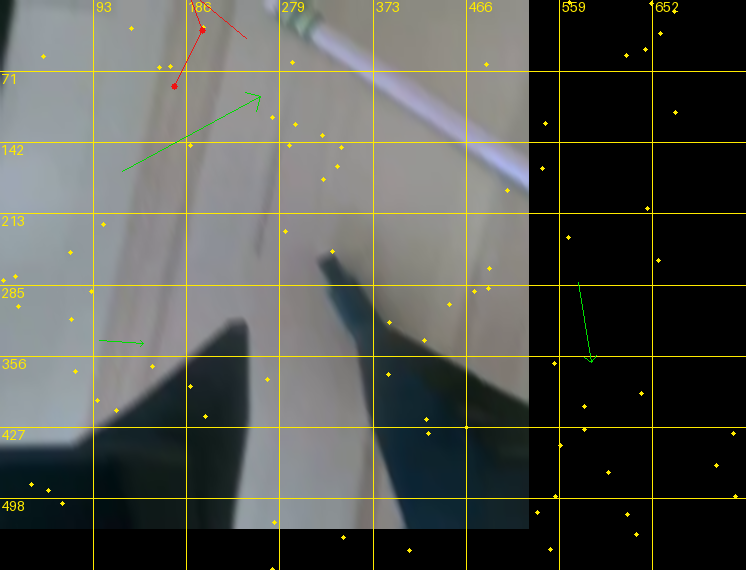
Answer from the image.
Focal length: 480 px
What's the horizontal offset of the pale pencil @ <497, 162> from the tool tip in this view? Right: 5.8 cm.
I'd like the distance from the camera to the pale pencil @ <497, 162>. 13.6 cm.
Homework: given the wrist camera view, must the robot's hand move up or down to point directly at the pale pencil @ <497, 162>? Up.
